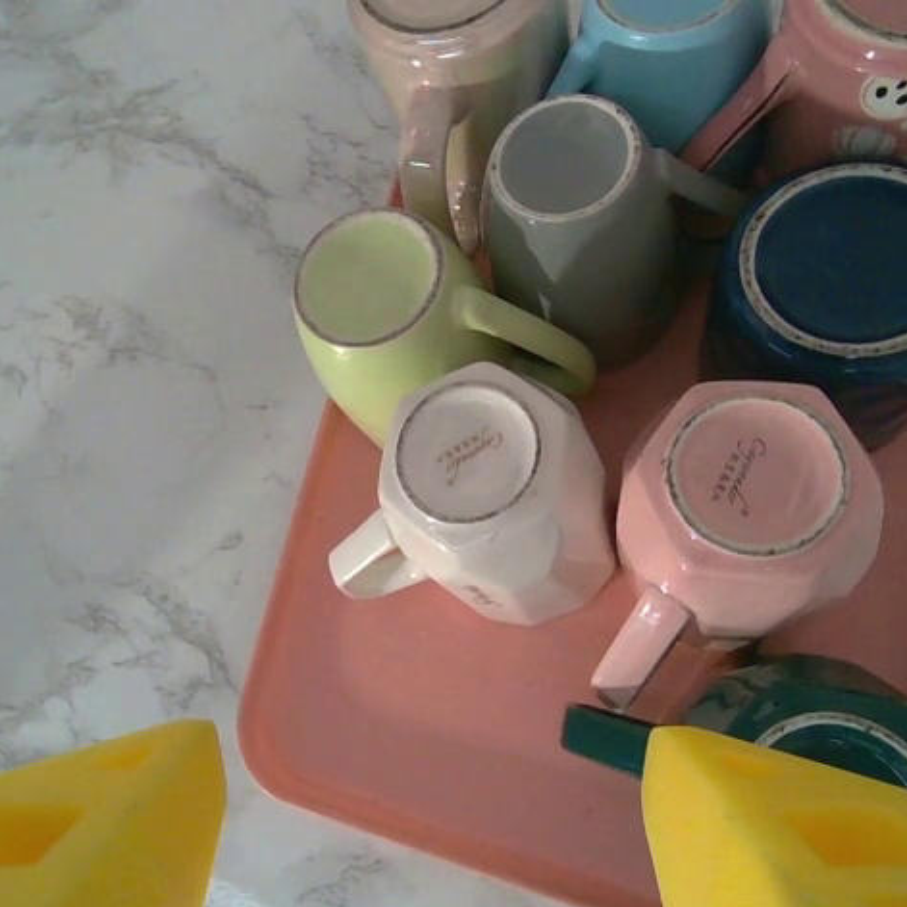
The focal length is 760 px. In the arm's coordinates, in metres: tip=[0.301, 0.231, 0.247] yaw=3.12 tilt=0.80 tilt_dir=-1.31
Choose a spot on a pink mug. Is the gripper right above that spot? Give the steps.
Pink mug: pixel (748, 492)
Going straight down, the gripper lands at: (576, 743)
Error right in the picture ≈ 0.056 m
Error up in the picture ≈ 0.066 m
Picture right, in the arm's axes = (cos(yaw), sin(yaw)) = (cos(3.12), sin(3.12)) = (-1.000, 0.022)
Picture up, in the arm's axes = (-sin(yaw), cos(yaw)) = (-0.022, -1.000)
Move = error right * picture right + error up * picture up = 0.056 * (-1.000, 0.022) + 0.066 * (-0.022, -1.000) = (-0.057, -0.065) m
Target = tip + move = (0.301, 0.231) + (-0.057, -0.065) = (0.244, 0.166) m
Distance to move = sqrt((-0.057)^2 + (-0.065)^2) = 0.086 m
Lined up (within 0.02 m)? 0.086 >= 0.02, so no
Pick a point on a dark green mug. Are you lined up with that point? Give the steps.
Dark green mug: pixel (834, 732)
Going straight down, the gripper lands at: (576, 743)
Error right in the picture ≈ 0.068 m
Error up in the picture ≈ 0.003 m
Picture right, in the arm's axes = (cos(yaw), sin(yaw)) = (cos(3.12), sin(3.12)) = (-1.000, 0.022)
Picture up, in the arm's axes = (-sin(yaw), cos(yaw)) = (-0.022, -1.000)
Move = error right * picture right + error up * picture up = 0.068 * (-1.000, 0.022) + 0.003 * (-0.022, -1.000) = (-0.068, -0.002) m
Target = tip + move = (0.301, 0.231) + (-0.068, -0.002) = (0.233, 0.229) m
Distance to move = sqrt((-0.068)^2 + (-0.002)^2) = 0.068 m
Lined up (within 0.02 m)? 0.068 >= 0.02, so no
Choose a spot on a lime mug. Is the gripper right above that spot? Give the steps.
Lime mug: pixel (372, 289)
Going straight down, the gripper lands at: (576, 743)
Error right in the picture ≈ -0.058 m
Error up in the picture ≈ 0.152 m
Picture right, in the arm's axes = (cos(yaw), sin(yaw)) = (cos(3.12), sin(3.12)) = (-1.000, 0.022)
Picture up, in the arm's axes = (-sin(yaw), cos(yaw)) = (-0.022, -1.000)
Move = error right * picture right + error up * picture up = -0.058 * (-1.000, 0.022) + 0.152 * (-0.022, -1.000) = (0.055, -0.153) m
Target = tip + move = (0.301, 0.231) + (0.055, -0.153) = (0.356, 0.078) m
Distance to move = sqrt(0.055^2 + (-0.153)^2) = 0.163 m
Lined up (within 0.02 m)? 0.163 >= 0.02, so no
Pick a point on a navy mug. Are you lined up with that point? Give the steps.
Navy mug: pixel (863, 260)
Going straight down, the gripper lands at: (576, 743)
Error right in the picture ≈ 0.103 m
Error up in the picture ≈ 0.146 m
Picture right, in the arm's axes = (cos(yaw), sin(yaw)) = (cos(3.12), sin(3.12)) = (-1.000, 0.022)
Picture up, in the arm's axes = (-sin(yaw), cos(yaw)) = (-0.022, -1.000)
Move = error right * picture right + error up * picture up = 0.103 * (-1.000, 0.022) + 0.146 * (-0.022, -1.000) = (-0.106, -0.144) m
Target = tip + move = (0.301, 0.231) + (-0.106, -0.144) = (0.195, 0.087) m
Distance to move = sqrt((-0.106)^2 + (-0.144)^2) = 0.179 m
Lined up (within 0.02 m)? 0.179 >= 0.02, so no
